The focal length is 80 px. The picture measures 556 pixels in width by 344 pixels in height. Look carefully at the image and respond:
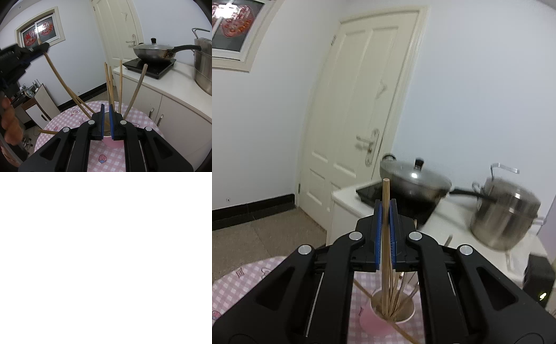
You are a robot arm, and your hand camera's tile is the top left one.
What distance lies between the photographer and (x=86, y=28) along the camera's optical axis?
124.1 cm

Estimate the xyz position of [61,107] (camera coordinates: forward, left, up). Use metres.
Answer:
(1.570, 0.957, -0.456)

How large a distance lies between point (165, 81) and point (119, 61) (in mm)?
1043

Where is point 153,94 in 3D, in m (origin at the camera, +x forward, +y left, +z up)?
(0.336, -0.223, -0.039)

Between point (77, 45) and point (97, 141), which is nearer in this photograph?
point (97, 141)

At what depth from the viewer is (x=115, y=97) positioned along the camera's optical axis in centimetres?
153.4

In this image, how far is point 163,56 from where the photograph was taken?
0.33 meters

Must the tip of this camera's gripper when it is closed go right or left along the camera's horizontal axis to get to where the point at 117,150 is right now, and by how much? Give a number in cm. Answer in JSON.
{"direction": "right", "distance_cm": 3.7}

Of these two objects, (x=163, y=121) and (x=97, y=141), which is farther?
(x=163, y=121)

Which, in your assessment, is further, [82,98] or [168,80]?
[82,98]

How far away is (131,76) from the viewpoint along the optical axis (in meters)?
0.44

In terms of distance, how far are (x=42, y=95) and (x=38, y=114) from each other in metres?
0.32

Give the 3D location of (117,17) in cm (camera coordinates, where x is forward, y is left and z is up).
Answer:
(79.4, -15.7, 91.2)

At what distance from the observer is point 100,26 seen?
120.2cm

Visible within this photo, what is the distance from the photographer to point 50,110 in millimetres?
1058

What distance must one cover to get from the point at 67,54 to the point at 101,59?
700 millimetres

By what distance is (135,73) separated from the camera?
0.47m

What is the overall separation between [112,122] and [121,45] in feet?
3.90

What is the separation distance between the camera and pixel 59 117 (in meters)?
0.38

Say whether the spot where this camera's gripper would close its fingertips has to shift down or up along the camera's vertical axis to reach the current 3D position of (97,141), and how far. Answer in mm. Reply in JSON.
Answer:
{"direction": "down", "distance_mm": 157}

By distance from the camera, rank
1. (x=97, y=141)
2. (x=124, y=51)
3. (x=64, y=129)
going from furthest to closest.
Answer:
(x=124, y=51), (x=97, y=141), (x=64, y=129)

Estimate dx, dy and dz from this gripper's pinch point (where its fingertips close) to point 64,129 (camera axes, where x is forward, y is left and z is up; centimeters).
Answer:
(-6.7, 4.0, -0.5)

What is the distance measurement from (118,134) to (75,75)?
1.58 metres

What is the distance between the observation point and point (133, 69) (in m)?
0.46

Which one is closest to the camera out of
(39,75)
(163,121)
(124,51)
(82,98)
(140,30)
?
(163,121)

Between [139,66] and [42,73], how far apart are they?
1560 millimetres

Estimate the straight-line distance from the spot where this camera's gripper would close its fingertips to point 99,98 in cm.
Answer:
149.9
